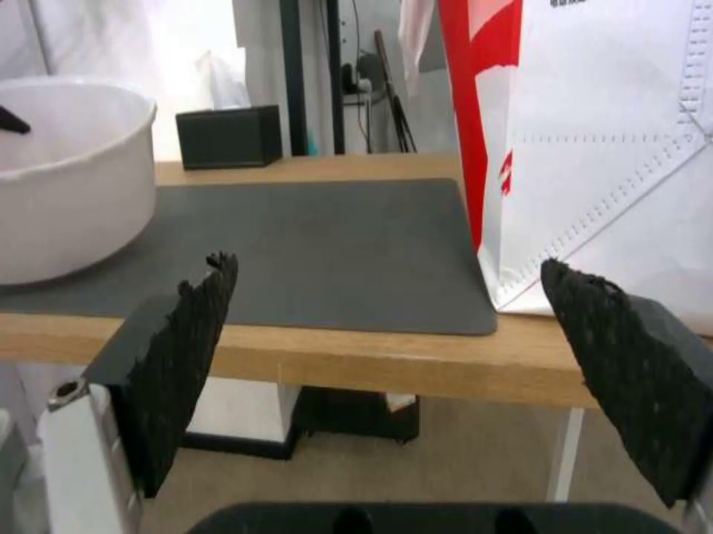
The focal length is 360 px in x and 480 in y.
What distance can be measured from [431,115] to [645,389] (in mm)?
3110

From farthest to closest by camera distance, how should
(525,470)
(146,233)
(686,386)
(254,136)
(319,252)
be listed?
(525,470) > (254,136) > (146,233) > (319,252) > (686,386)

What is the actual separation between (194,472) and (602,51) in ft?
4.495

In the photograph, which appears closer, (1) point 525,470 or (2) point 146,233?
(2) point 146,233

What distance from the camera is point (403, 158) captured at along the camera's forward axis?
2.670ft

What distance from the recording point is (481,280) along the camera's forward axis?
31.4 centimetres

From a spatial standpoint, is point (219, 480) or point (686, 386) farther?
point (219, 480)

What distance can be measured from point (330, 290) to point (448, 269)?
110 mm

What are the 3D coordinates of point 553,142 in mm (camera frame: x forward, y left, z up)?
(226, -123, 59)

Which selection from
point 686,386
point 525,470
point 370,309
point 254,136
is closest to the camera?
point 686,386

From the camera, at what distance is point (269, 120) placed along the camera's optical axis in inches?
33.19

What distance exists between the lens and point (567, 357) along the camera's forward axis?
22.5cm

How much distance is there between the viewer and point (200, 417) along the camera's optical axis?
1277 millimetres

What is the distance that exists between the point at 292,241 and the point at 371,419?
3.129 ft

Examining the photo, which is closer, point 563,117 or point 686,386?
point 686,386

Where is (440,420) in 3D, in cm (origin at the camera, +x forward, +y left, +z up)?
(132.7, -30.4, -42.1)

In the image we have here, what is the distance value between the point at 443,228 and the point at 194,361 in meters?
0.363

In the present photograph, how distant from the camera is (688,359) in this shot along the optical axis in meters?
0.075

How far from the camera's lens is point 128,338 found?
0.084 m

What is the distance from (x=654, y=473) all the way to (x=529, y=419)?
1.400m

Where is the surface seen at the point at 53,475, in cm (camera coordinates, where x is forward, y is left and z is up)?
(6.1, 5.2, -2.7)

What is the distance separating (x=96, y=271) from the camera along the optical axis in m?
0.409

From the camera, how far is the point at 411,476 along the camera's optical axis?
1153 mm
